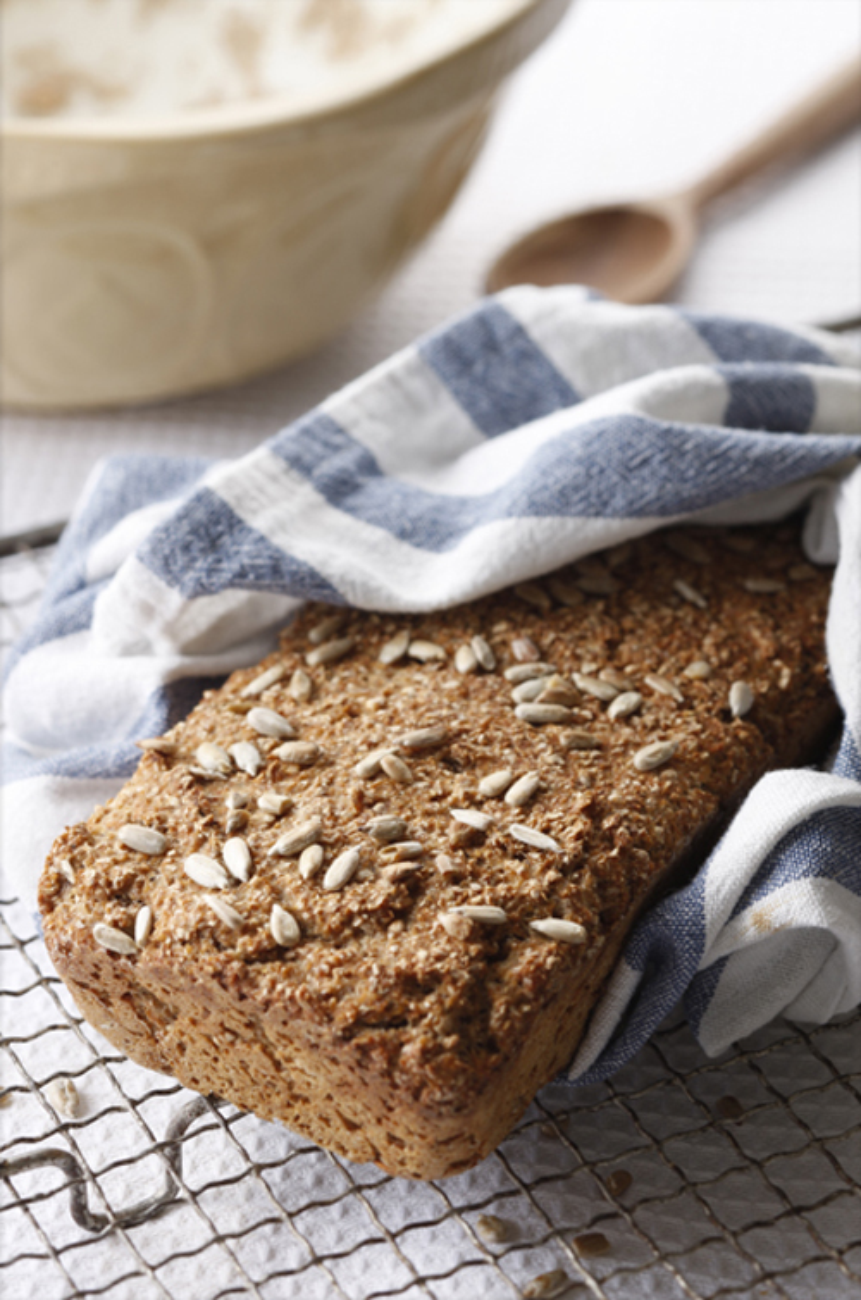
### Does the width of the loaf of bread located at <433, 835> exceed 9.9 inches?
No

